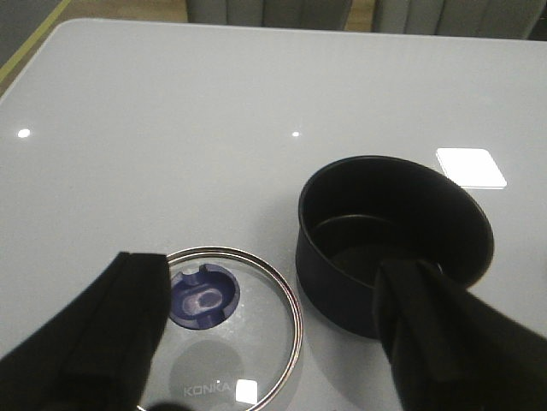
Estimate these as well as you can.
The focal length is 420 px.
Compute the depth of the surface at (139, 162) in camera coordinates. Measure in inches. 21.0 in
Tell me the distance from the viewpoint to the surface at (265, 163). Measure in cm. 54.7 cm
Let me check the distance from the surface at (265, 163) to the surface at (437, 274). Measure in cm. 45.6 cm
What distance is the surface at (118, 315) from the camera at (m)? 0.083 m
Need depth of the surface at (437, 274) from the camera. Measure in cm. 9.6 cm
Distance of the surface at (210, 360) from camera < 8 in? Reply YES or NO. NO
